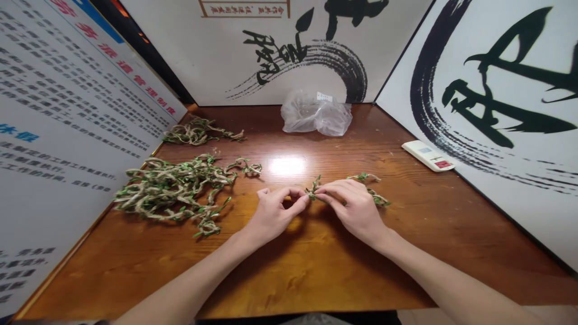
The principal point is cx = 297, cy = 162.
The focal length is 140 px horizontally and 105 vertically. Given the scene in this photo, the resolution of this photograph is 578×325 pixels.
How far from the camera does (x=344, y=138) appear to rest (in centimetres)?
42.8

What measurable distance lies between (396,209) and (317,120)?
328 mm

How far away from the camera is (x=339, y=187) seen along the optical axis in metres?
0.23

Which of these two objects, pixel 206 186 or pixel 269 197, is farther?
pixel 206 186

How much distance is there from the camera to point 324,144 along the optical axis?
404 mm

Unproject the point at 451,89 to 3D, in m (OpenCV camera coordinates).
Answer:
(0.349, -0.219, 0.322)

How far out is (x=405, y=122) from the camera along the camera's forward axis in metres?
0.46

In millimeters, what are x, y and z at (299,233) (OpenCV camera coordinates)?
(5, 172, 258)

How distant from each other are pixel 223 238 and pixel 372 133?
511 mm

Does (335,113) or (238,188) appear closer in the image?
(238,188)

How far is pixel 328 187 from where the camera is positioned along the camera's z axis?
9.11 inches

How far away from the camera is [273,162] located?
353mm

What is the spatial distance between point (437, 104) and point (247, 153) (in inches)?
20.17

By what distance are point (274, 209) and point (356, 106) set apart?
607 mm

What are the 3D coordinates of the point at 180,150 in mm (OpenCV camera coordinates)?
(-322, -42, 394)

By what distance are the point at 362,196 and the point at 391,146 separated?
0.30m

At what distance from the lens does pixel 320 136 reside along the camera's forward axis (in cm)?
43.1

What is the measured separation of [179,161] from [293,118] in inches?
13.93

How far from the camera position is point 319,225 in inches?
10.30

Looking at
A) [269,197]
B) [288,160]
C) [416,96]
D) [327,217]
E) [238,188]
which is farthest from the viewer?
[416,96]

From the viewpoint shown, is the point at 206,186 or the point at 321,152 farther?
the point at 321,152

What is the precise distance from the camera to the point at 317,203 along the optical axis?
288mm

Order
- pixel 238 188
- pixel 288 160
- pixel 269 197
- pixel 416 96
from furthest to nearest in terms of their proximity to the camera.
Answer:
pixel 416 96 > pixel 288 160 > pixel 238 188 > pixel 269 197
